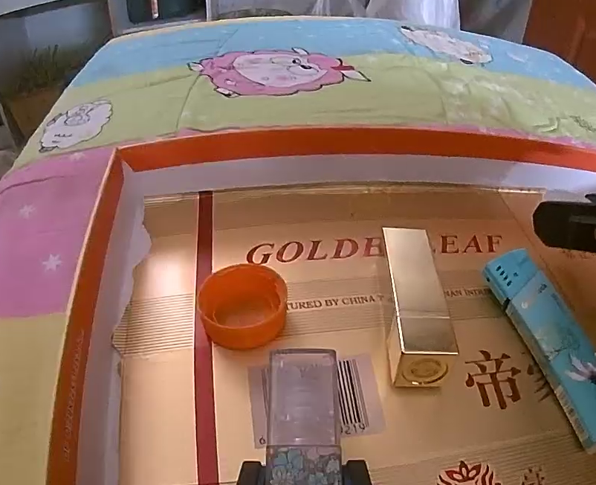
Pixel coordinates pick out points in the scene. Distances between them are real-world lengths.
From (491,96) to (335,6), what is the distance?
942 mm

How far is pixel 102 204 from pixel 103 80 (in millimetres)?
239

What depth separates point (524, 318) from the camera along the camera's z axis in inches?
5.88

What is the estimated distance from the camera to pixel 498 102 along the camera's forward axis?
32.4 centimetres

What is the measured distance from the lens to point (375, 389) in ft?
0.456

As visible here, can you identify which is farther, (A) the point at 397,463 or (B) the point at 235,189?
(B) the point at 235,189

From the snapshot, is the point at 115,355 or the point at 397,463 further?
the point at 115,355

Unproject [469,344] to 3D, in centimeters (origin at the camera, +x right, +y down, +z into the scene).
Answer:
(6.1, 3.4, 15.2)

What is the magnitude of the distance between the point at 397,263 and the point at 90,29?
1.858 m

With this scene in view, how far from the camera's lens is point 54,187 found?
0.740ft

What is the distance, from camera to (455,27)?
1.228 metres

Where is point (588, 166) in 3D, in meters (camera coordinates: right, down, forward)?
(0.161, -0.052, 0.219)

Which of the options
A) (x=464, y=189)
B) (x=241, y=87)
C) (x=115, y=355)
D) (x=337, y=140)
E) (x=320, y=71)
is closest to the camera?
(x=115, y=355)

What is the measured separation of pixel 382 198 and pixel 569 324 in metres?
0.103

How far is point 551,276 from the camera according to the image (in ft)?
0.591

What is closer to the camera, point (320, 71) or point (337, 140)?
point (337, 140)

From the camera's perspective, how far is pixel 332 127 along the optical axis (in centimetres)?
19.9

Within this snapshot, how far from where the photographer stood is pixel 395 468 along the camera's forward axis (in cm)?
12.0

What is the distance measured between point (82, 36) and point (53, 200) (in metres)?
1.745

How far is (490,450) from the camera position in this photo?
124 mm

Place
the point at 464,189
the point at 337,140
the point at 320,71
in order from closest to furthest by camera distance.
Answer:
the point at 337,140, the point at 464,189, the point at 320,71

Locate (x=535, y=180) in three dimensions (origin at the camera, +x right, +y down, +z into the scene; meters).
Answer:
(0.126, -0.040, 0.223)

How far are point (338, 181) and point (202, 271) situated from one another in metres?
0.079
